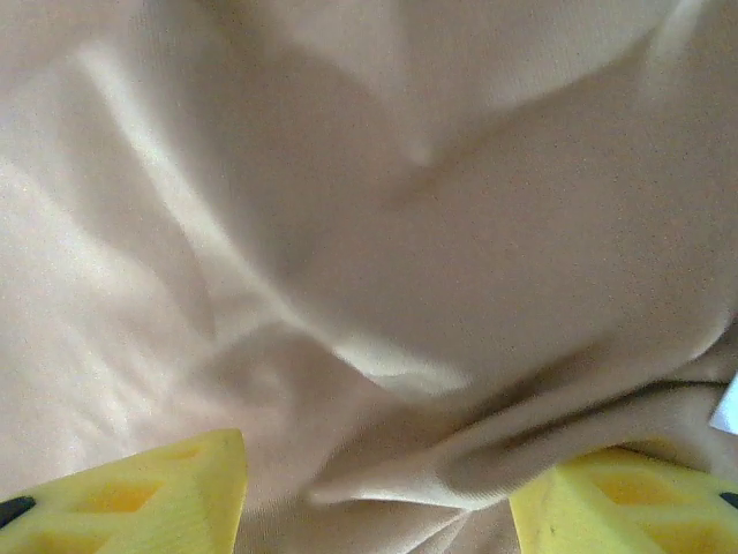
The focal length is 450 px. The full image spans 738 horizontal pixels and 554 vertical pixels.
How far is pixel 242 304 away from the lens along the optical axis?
3.81 inches

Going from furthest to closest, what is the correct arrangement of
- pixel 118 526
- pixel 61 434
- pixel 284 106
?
pixel 61 434 > pixel 284 106 > pixel 118 526

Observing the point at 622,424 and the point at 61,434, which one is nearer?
the point at 622,424

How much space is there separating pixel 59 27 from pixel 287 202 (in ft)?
0.183

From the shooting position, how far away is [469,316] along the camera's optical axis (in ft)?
0.279

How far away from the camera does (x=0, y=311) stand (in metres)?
0.114

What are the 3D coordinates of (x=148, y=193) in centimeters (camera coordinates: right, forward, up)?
(-4.7, 9.4, 1.8)

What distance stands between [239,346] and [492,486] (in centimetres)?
5.9

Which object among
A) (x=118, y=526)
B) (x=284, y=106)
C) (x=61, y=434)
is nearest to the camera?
(x=118, y=526)

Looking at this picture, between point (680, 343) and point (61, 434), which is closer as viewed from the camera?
point (680, 343)

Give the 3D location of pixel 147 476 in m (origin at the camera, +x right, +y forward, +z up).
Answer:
(-0.036, 0.071, -0.032)

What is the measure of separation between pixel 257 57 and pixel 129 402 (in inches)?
3.49

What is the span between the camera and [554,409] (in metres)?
0.080

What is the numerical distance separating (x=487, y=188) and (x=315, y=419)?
2.40 inches

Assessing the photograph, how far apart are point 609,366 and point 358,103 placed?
65 millimetres

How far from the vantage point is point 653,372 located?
7.8cm

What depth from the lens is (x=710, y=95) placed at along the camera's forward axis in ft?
0.221

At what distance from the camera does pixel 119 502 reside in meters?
0.069

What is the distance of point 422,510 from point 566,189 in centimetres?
7.3

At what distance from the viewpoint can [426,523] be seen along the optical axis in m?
0.098

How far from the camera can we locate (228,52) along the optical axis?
0.266 feet

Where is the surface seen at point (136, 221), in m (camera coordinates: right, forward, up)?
(-0.050, 0.096, 0.012)

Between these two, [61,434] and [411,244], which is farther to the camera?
[61,434]
